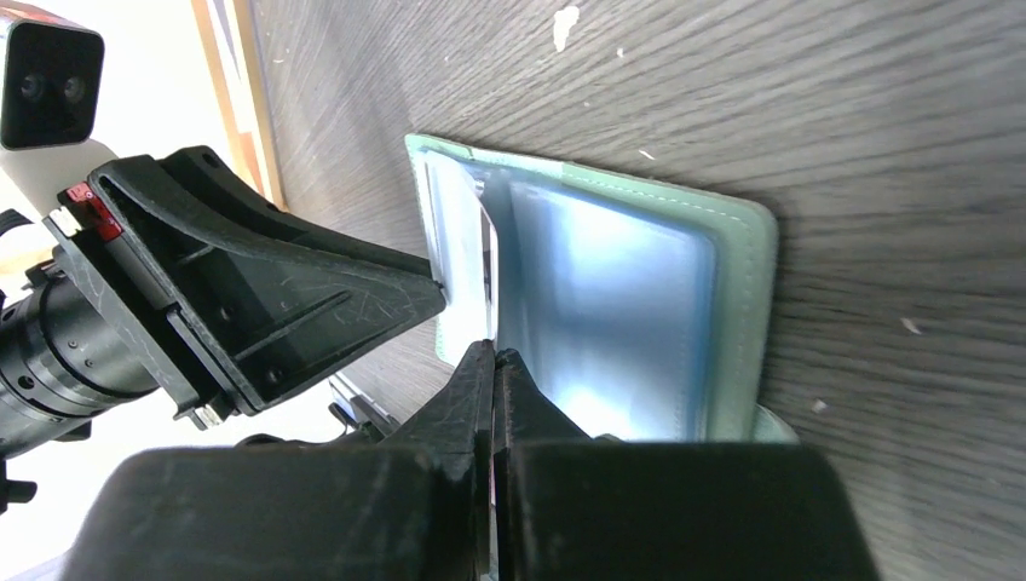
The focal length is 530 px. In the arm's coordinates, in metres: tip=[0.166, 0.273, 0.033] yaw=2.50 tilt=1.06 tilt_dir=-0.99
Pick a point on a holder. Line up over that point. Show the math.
Holder: pixel (739, 304)
Spot straight below the gripper: (559, 336)
Error right in the picture ≈ 0.052 m
Error up in the picture ≈ 0.040 m
Picture right, in the arm's axes = (cos(yaw), sin(yaw)) = (cos(2.50), sin(2.50)) = (-0.801, 0.598)
Picture up, in the arm's axes = (-sin(yaw), cos(yaw)) = (-0.598, -0.801)
Move = error right · picture right + error up · picture up = 0.052 · (-0.801, 0.598) + 0.040 · (-0.598, -0.801) = (-0.066, -0.001) m
Goal = tip + move = (0.166, 0.273) + (-0.066, -0.001) = (0.100, 0.272) m
Length of the move = √((-0.066)² + (-0.001)²) = 0.066 m
Lined up before moving (within 0.02 m)? 0.066 ≥ 0.02, so no
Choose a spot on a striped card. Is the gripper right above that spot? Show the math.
Striped card: pixel (460, 248)
Spot straight below the gripper: (559, 336)
Error right in the picture ≈ -0.052 m
Error up in the picture ≈ 0.007 m
Picture right, in the arm's axes = (cos(yaw), sin(yaw)) = (cos(2.50), sin(2.50)) = (-0.801, 0.598)
Picture up, in the arm's axes = (-sin(yaw), cos(yaw)) = (-0.598, -0.801)
Move = error right · picture right + error up · picture up = -0.052 · (-0.801, 0.598) + 0.007 · (-0.598, -0.801) = (0.037, -0.037) m
Goal = tip + move = (0.166, 0.273) + (0.037, -0.037) = (0.203, 0.236) m
Length of the move = √(0.037² + (-0.037)²) = 0.052 m
Lined up (within 0.02 m)? 0.052 ≥ 0.02, so no
